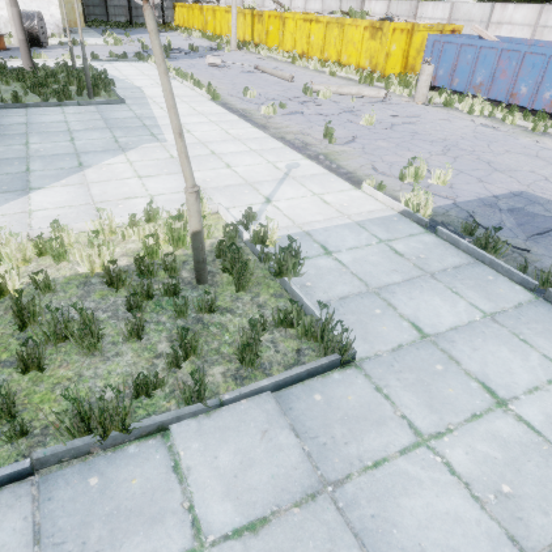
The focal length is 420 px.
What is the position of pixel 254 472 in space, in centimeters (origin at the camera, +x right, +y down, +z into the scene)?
(-18, 152, 333)

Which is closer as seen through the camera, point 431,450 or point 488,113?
point 431,450

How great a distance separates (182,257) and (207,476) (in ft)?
10.9

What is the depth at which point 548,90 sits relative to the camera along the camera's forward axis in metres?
15.1

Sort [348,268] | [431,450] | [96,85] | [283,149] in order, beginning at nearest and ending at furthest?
[431,450]
[348,268]
[283,149]
[96,85]

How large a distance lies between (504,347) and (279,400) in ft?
8.81

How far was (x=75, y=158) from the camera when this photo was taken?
9.03 metres

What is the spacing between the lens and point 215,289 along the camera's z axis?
17.5ft

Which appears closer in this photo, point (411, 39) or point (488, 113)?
point (488, 113)

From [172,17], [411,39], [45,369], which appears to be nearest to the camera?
[45,369]

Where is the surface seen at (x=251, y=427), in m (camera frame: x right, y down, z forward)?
(-0.21, 1.28, 3.63)

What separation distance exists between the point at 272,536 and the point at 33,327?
3.30 metres

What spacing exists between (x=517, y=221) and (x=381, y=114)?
8313 mm

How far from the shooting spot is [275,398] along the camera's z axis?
13.0 feet

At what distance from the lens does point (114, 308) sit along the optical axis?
4.90 m

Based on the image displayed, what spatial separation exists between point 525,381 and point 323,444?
2294 millimetres

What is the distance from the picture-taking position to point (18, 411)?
348 centimetres

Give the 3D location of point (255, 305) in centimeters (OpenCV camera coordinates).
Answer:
(-26, 35, 512)

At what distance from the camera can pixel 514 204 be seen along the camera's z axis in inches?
329

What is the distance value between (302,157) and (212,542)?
28.2 feet

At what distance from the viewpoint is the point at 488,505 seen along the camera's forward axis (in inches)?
130

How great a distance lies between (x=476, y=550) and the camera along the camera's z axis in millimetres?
3026
